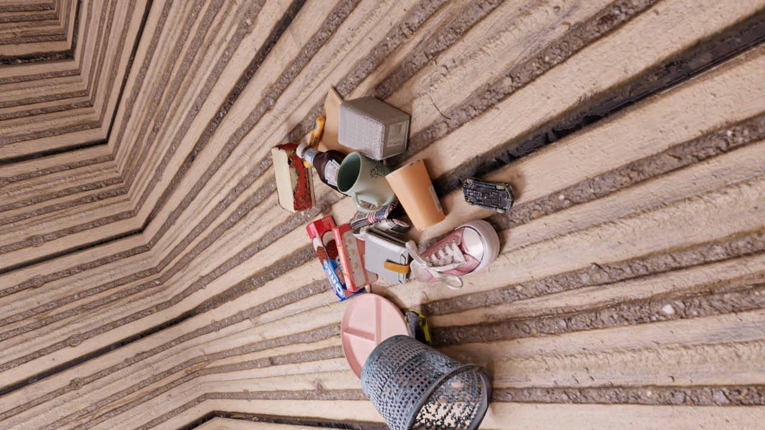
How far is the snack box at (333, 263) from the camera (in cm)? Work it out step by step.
Edge pixels: (317, 219), (350, 297)
True size ≈ 20.8 cm
Size in the image = √((350 - 317)² + (297 - 219)²) = 85 px
Focal length ≈ 550 px
Depth = focal length × true size / size in the image = 550 × 20.8 / 85 = 134.6 cm
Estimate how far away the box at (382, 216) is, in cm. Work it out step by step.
Edge pixels: (352, 231), (404, 212)
True size ≈ 11.8 cm
Size in the image = √((404 - 352)² + (231 - 212)²) = 55 px
Depth = focal length × true size / size in the image = 550 × 11.8 / 55 = 118.0 cm
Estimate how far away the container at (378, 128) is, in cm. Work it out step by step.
Edge pixels: (338, 128), (409, 128)
True size ≈ 13.7 cm
Size in the image = 409 - 338 = 71 px
Depth = focal length × true size / size in the image = 550 × 13.7 / 71 = 106.1 cm
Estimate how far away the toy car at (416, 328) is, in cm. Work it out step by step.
Edge pixels: (413, 310), (422, 342)
True size ≈ 7.3 cm
Size in the image = √((422 - 413)² + (342 - 310)²) = 33 px
Depth = focal length × true size / size in the image = 550 × 7.3 / 33 = 121.7 cm
